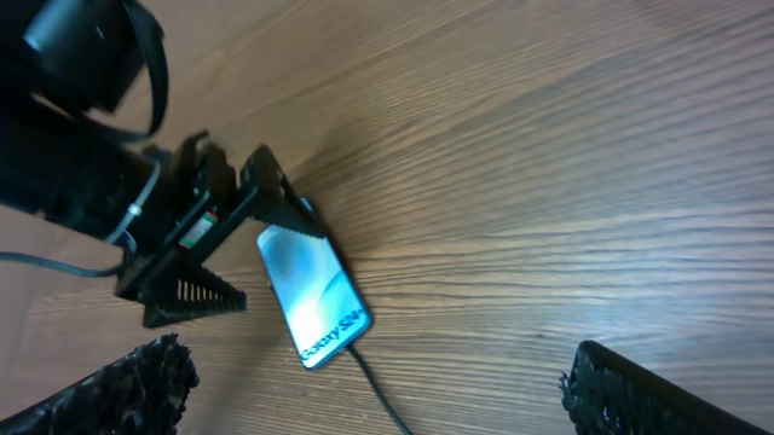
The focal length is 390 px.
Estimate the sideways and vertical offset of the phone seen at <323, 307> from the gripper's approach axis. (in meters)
Left: 0.054m, down: 0.145m

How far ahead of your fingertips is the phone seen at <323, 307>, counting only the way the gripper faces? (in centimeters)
20.8cm

